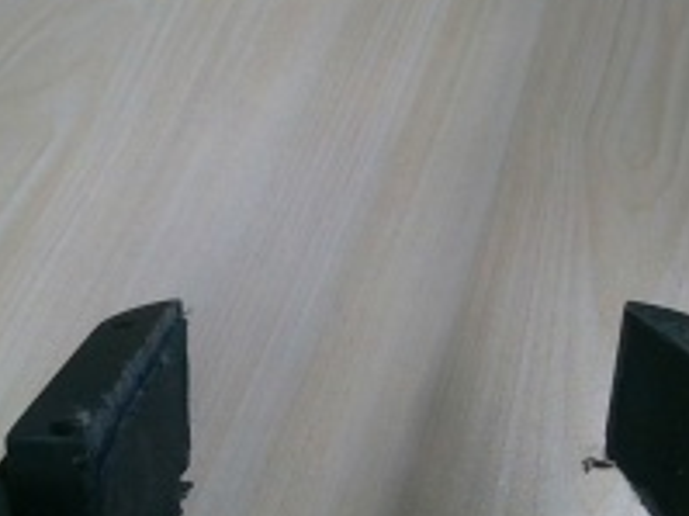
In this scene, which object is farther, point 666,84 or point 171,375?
point 666,84

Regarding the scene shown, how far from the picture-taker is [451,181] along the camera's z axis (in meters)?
0.204

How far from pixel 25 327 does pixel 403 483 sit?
100 millimetres

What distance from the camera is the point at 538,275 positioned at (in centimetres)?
18.8

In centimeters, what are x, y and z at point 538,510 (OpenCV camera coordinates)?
(4.1, 5.4, 15.6)

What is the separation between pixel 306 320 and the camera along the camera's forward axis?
0.182 meters

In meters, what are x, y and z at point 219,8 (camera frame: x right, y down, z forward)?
(-0.040, -0.079, 0.245)

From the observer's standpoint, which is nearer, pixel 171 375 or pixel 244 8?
pixel 171 375

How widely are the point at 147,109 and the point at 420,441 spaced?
126 mm

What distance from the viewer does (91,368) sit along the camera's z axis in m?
0.083

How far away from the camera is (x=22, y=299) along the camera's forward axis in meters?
0.188

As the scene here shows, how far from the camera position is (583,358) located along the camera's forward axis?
0.175 meters

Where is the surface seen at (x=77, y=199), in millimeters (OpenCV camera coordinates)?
(-72, -16, 205)

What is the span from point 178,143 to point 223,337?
0.209 feet

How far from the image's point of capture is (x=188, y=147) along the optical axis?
21.4 centimetres

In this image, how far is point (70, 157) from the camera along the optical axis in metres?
0.213

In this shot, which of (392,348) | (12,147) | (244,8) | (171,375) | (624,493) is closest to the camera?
(171,375)

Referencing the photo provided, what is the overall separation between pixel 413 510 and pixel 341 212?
3.14 inches

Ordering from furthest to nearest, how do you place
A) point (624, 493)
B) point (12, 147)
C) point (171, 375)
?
point (12, 147)
point (624, 493)
point (171, 375)

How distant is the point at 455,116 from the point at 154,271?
95 millimetres

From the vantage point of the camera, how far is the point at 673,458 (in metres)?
0.088

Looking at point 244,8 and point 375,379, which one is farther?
point 244,8

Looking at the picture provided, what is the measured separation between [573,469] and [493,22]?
0.141 metres
